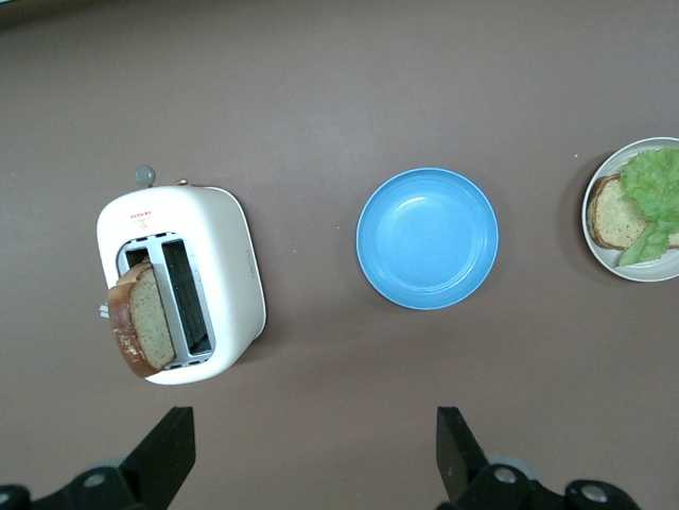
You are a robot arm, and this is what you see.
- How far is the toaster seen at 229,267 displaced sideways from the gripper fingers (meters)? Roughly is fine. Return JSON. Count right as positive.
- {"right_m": -0.12}
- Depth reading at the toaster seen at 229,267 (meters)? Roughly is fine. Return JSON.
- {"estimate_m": 0.48}
